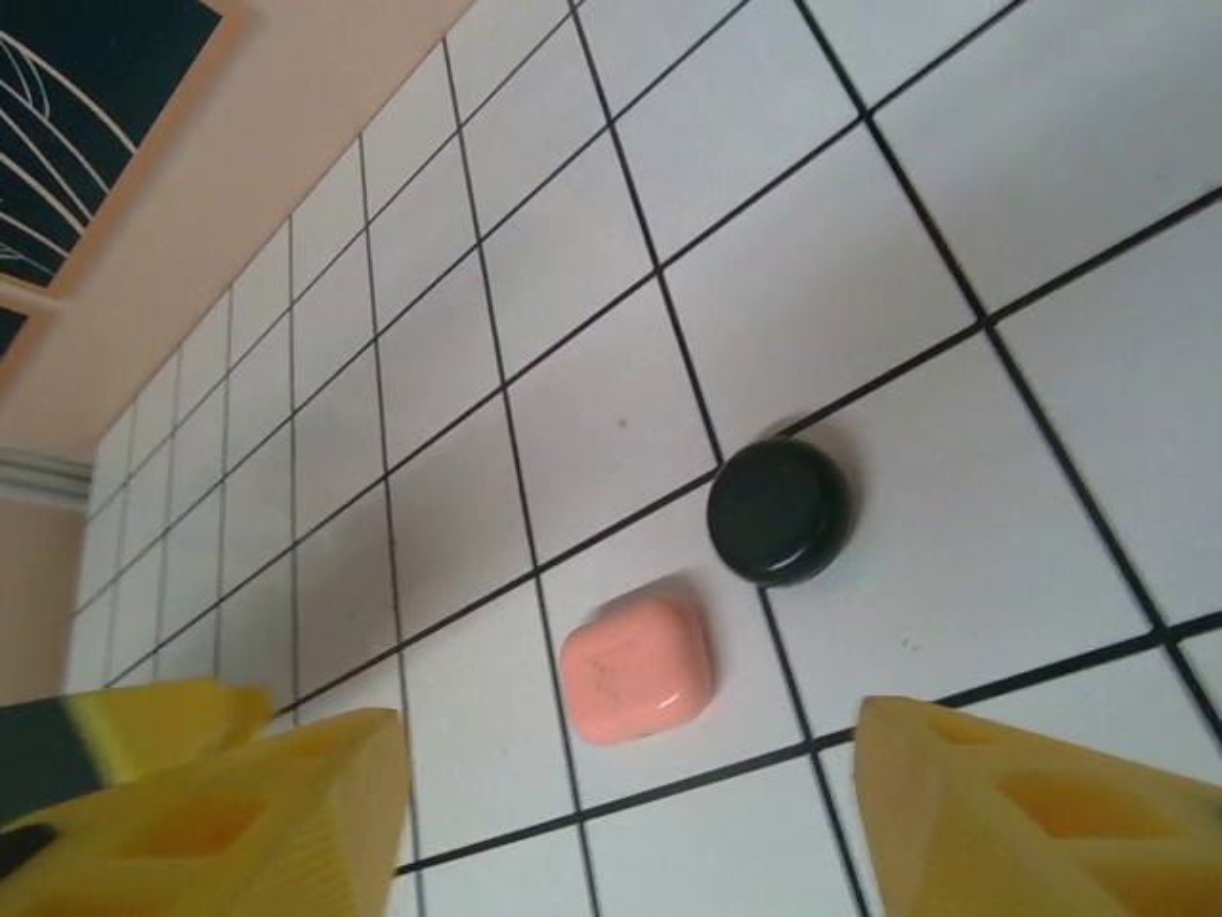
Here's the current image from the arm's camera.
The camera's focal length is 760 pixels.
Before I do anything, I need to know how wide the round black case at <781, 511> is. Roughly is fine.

48 mm

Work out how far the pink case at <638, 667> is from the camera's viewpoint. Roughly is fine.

257 mm

